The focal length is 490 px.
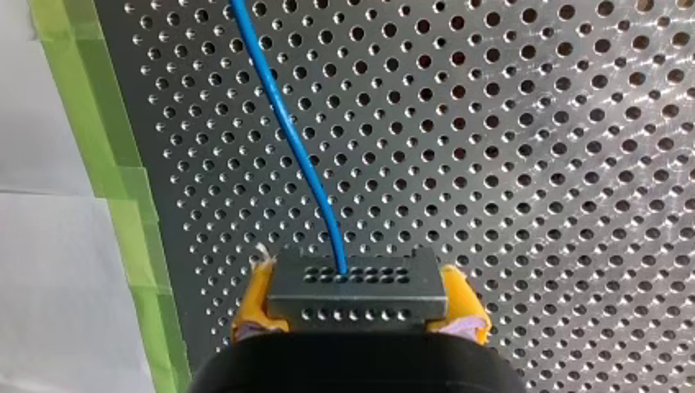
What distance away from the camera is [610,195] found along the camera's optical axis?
31.7 cm

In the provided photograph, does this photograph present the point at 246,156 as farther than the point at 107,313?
No

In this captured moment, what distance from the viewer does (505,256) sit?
0.347 meters

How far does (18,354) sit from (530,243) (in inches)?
20.31

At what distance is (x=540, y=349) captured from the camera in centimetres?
37.4

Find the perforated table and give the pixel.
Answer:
(507,123)

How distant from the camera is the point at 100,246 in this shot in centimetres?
41.5

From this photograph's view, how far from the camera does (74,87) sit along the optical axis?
35.6cm

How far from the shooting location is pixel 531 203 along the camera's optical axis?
12.92 inches

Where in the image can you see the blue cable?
[292, 136]

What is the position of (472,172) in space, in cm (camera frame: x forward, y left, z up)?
(32.8, -8.2, 2.5)

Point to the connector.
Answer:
(358, 284)

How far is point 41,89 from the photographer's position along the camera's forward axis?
36.2cm

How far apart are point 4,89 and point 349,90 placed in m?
0.263

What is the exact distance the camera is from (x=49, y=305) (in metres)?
0.465

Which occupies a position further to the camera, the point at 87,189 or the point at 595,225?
the point at 87,189

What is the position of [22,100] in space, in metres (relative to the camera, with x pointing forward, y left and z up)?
(0.369, 0.245, 0.082)

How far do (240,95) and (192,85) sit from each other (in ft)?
0.113

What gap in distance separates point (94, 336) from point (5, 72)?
24.5 centimetres

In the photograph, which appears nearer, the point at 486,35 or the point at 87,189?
the point at 486,35
